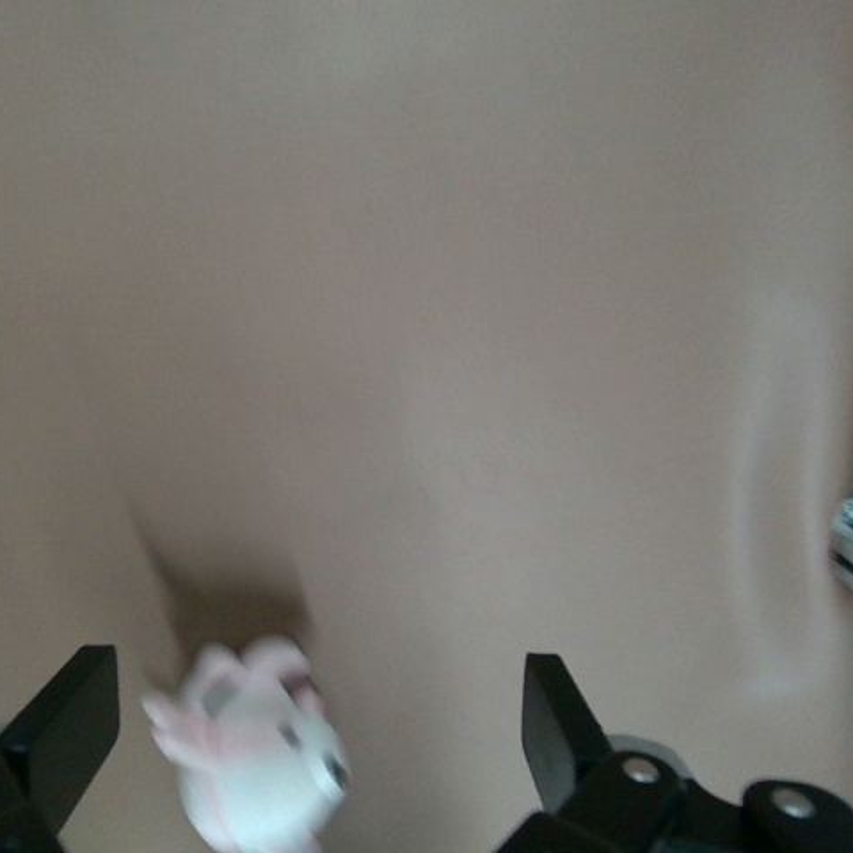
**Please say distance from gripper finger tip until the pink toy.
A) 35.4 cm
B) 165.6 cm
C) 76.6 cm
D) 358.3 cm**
A

